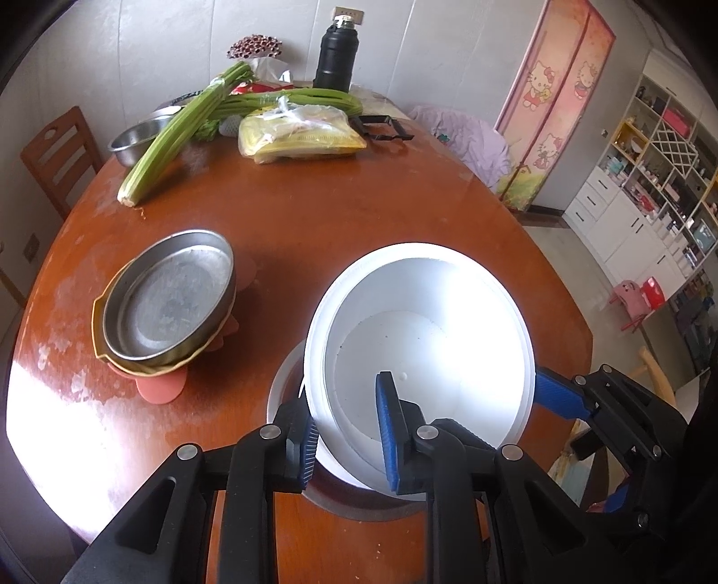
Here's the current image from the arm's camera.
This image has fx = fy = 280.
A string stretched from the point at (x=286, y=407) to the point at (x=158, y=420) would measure 17 centimeters.
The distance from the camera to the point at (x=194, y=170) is 37 centimeters.
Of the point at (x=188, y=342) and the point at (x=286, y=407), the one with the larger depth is the point at (x=188, y=342).
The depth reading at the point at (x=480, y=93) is 106 centimeters.
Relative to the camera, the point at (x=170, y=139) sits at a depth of 30 centimeters.
